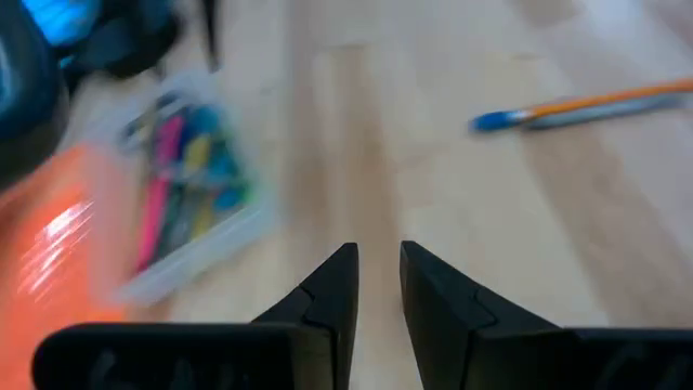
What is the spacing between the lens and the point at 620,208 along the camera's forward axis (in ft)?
0.636

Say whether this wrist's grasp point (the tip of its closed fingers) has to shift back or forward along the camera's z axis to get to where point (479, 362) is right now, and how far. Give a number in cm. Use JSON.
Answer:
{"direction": "back", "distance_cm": 5.4}

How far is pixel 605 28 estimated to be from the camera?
262 mm

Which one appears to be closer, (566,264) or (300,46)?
(566,264)

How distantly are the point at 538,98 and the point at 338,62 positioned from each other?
184 millimetres

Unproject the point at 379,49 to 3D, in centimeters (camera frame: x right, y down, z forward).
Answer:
(2.9, -14.2, 33.2)

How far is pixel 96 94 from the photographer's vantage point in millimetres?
474

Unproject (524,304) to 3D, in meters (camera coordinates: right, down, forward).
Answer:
(0.093, 0.056, 0.185)

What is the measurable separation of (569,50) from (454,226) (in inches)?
6.65

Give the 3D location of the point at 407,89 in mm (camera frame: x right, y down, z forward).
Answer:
(49, -91, 293)

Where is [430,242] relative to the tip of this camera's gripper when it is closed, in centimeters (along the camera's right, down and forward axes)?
(4.1, 0.8, 11.0)

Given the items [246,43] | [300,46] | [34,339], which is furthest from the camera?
[246,43]

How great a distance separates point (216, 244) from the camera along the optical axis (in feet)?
0.865

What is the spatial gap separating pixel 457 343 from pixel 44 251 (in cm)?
40.5

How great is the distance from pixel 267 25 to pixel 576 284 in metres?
0.414

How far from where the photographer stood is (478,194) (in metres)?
0.226

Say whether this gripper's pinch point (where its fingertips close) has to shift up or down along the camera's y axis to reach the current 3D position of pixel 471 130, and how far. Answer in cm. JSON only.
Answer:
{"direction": "up", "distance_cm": 6.8}

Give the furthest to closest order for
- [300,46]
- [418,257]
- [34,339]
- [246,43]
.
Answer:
[246,43]
[300,46]
[34,339]
[418,257]

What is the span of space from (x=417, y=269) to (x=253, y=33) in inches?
16.78

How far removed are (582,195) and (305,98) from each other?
0.236 meters

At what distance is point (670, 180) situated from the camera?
19.3cm

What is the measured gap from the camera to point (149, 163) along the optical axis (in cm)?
31.5

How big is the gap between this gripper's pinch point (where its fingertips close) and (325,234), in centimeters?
13.9

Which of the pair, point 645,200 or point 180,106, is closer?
point 645,200

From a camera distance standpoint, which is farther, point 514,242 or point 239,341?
point 514,242

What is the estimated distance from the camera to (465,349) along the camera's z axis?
0.199ft

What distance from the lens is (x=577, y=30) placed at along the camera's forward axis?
269mm
